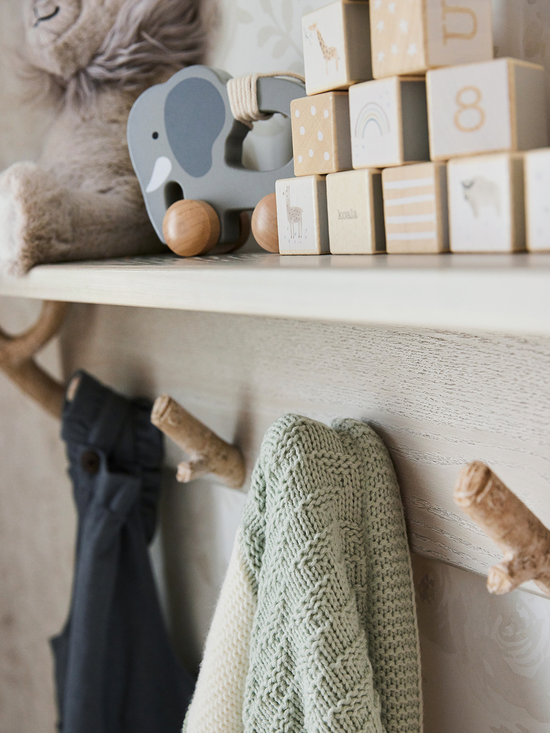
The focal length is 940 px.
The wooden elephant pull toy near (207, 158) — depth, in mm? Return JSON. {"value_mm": 600}
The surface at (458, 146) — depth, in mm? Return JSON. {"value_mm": 425}
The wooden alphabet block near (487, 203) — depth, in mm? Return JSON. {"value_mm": 416}
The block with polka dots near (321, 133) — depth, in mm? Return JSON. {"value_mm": 485}
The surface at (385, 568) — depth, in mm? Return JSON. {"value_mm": 540}
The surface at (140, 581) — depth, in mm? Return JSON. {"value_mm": 802}
